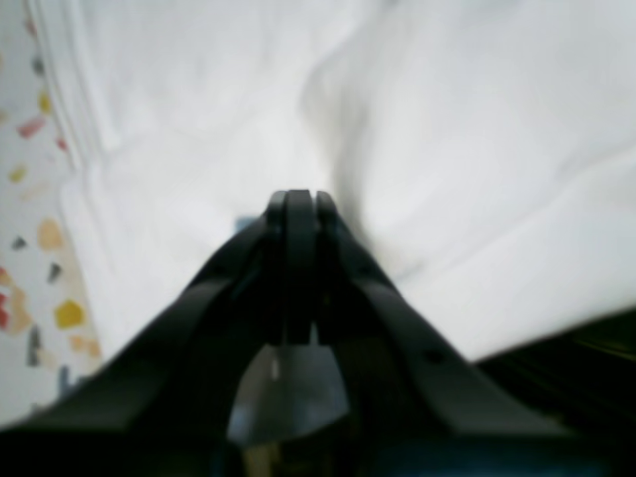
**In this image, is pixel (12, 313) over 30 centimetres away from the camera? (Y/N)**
N

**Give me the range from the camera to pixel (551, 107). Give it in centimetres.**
12 centimetres

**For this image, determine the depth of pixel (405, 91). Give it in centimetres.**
12 centimetres

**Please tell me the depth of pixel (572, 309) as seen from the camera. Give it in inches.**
4 inches

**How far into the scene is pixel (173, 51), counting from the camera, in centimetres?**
14 centimetres

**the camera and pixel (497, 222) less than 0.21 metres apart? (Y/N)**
Y

